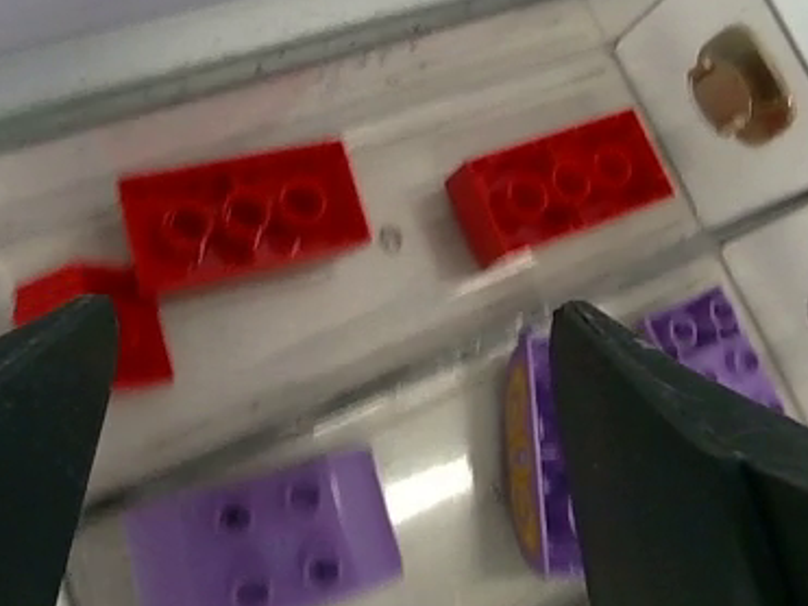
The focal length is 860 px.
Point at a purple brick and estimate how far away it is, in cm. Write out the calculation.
Pixel: (231, 556)
Edges: (136, 583), (387, 519)
Size in pixels = √((387 − 136)² + (583 − 519)²) = 259 px
True size ≈ 5.8 cm
Depth = focal length × true size / size in pixels = 860 × 5.8 / 259 = 19.3 cm
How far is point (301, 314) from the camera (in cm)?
24.4
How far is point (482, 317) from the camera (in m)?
0.257
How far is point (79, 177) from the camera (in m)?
0.239
